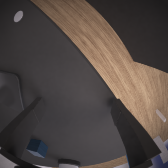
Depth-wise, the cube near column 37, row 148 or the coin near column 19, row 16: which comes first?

The coin.

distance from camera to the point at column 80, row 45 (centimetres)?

Roughly 70.2 centimetres.

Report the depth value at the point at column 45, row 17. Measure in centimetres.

Roughly 7.1 centimetres.

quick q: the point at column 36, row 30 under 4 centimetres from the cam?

Nope.

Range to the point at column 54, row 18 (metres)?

Roughly 0.595 metres.

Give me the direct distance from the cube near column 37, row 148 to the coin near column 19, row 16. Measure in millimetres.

Roughly 257 millimetres.

